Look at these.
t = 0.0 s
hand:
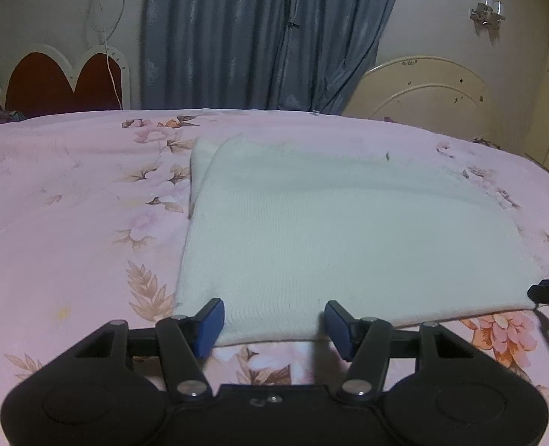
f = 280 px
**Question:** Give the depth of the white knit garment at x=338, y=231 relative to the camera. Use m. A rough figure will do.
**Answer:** Around 0.21 m.

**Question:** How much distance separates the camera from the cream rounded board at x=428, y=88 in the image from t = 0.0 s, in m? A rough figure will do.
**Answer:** Around 1.55 m.

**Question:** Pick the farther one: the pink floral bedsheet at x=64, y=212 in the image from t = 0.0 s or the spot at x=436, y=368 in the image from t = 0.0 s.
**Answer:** The pink floral bedsheet at x=64, y=212 in the image from t = 0.0 s.

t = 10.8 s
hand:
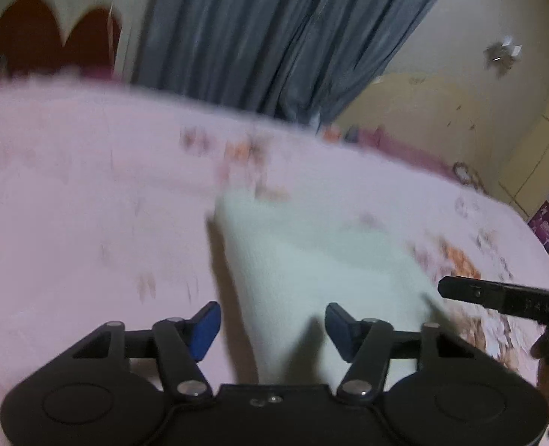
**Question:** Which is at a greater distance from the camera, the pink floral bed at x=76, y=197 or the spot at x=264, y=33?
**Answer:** The spot at x=264, y=33.

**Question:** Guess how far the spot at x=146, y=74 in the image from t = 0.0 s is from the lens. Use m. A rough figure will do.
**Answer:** Around 1.30 m.

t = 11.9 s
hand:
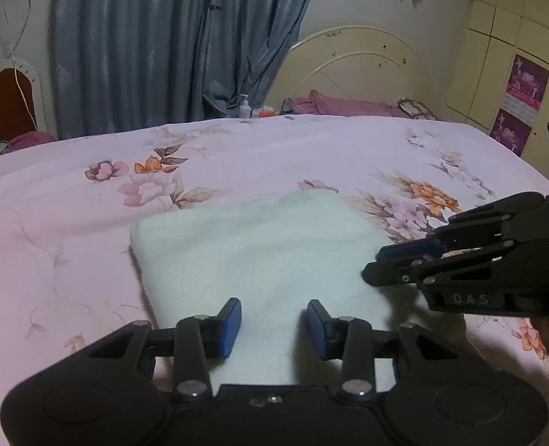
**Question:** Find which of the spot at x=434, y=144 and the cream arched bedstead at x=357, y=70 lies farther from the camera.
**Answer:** The cream arched bedstead at x=357, y=70.

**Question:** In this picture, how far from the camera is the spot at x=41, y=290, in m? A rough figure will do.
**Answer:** Around 0.16 m.

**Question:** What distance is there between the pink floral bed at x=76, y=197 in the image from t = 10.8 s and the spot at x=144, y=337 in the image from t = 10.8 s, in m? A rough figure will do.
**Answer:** Around 0.19 m.

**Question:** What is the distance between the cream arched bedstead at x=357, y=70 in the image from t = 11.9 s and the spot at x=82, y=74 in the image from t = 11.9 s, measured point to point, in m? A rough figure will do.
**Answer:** Around 1.72 m.

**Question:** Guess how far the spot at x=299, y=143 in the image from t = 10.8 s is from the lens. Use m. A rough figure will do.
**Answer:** Around 0.46 m.

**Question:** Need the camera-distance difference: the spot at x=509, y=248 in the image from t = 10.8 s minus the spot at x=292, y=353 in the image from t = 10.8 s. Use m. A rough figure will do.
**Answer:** Around 0.41 m.

